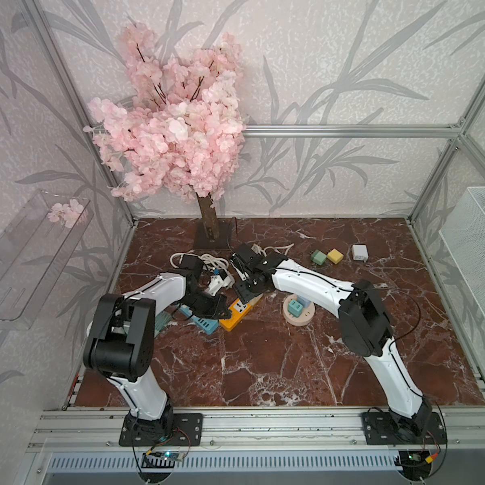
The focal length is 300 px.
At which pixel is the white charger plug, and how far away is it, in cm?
(359, 253), 109.3 cm
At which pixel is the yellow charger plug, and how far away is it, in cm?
(334, 255), 109.3 cm
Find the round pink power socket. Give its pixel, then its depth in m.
(296, 314), 0.906 m
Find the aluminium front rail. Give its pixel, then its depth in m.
(467, 427), 0.765 m
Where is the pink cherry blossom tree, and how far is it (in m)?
(177, 128), 0.596 m
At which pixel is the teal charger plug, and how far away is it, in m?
(294, 308), 0.893 m
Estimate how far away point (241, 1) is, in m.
0.73
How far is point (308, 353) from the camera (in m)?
0.88
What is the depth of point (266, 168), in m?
1.10
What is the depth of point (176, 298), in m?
0.67
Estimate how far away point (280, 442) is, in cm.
74.5
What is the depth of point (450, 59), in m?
0.82
